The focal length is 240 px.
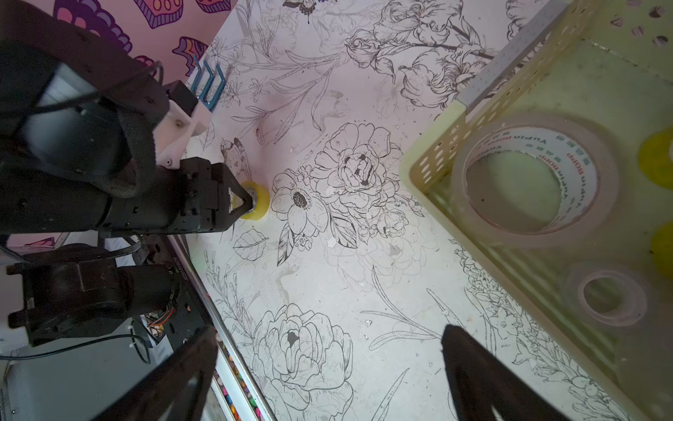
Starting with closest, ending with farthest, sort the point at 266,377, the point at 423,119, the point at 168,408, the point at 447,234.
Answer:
the point at 168,408 → the point at 447,234 → the point at 423,119 → the point at 266,377

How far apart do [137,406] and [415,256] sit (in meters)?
0.224

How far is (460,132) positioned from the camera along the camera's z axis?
0.610 feet

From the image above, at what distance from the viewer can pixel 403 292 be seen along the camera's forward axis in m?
0.238

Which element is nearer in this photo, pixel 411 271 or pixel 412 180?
pixel 412 180

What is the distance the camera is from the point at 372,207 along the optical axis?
263 mm

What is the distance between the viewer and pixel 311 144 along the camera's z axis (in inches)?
12.00

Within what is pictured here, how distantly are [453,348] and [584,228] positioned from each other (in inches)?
5.59

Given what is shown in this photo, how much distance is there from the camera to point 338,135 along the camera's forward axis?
0.291m

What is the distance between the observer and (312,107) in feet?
1.022

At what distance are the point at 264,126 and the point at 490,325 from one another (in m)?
0.338

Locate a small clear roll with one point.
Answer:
[575, 293]

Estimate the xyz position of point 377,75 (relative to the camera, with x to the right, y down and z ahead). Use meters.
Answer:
(0.056, -0.146, 0.282)

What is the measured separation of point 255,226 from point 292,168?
9.0 centimetres

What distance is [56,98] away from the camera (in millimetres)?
105

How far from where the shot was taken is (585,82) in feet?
0.664

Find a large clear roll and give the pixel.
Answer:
[605, 204]

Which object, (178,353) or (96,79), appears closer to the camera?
(178,353)

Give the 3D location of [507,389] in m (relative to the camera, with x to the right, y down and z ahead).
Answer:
(0.048, 0.046, 0.064)
